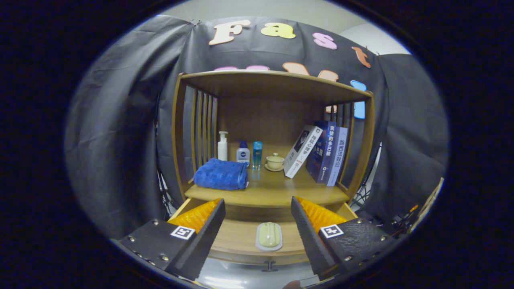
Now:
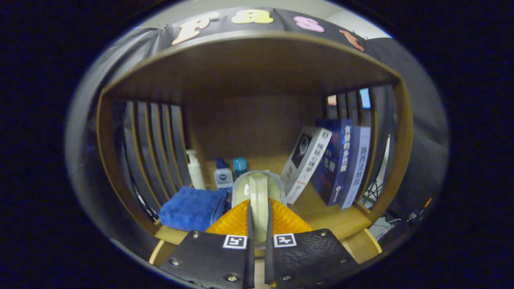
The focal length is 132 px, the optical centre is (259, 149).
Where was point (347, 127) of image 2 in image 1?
[332, 126]
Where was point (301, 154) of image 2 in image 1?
[301, 143]
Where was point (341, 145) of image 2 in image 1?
[327, 137]
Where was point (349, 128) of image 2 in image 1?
[333, 127]
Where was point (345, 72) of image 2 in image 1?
[334, 93]
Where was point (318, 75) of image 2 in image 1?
[317, 93]
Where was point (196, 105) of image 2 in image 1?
[229, 100]
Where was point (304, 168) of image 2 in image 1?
[302, 151]
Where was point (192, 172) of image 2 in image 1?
[220, 148]
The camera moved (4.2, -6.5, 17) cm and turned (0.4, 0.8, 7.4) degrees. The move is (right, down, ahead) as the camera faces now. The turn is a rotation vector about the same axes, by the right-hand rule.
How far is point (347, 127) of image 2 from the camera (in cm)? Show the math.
In image 1: (332, 126)
Lens distortion: too large to triangulate
Depth by eye ~ 24.2 cm
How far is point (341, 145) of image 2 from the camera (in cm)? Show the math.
In image 1: (327, 137)
Lens distortion: too large to triangulate
Depth by eye ~ 25.4 cm
